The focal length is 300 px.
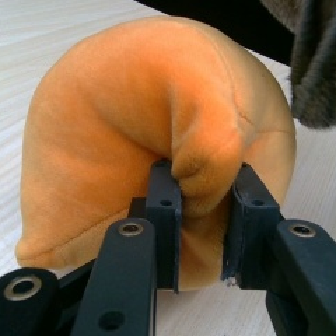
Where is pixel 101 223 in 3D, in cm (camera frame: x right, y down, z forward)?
(-2.4, 2.0, 11.1)

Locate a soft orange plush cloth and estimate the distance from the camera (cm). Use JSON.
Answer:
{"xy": [156, 126], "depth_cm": 9.0}

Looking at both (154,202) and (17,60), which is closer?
(154,202)

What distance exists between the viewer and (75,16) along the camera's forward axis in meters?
0.400

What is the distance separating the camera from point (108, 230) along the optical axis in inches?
2.76

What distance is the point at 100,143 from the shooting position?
99 mm

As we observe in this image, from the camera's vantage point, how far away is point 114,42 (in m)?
0.090

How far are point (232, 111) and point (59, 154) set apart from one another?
61 millimetres

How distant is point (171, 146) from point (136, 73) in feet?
0.076

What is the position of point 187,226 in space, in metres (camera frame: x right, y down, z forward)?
(0.006, 0.018, 0.093)

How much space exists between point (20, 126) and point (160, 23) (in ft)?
0.605

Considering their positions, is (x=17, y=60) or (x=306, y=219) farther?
(x=17, y=60)

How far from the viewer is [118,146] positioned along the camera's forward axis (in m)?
0.099

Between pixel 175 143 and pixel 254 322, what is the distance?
0.123m

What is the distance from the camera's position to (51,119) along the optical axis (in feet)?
0.334

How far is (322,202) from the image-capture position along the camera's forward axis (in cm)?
23.1

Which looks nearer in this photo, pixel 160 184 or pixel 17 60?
pixel 160 184

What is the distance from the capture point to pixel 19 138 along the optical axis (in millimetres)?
226
